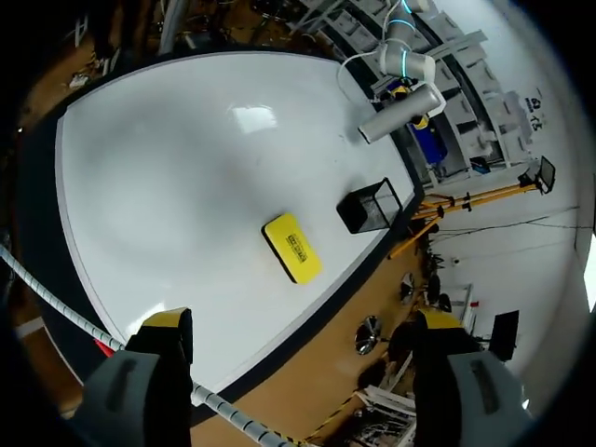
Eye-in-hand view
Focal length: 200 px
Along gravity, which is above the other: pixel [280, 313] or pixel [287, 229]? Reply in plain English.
It's pixel [287, 229].
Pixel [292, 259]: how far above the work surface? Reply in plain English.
Its height is 24 mm.
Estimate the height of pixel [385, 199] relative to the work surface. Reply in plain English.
Its height is 78 mm.
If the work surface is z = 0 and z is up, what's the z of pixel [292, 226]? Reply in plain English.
Its height is 25 mm.
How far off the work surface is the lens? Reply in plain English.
The camera is at 280 mm.
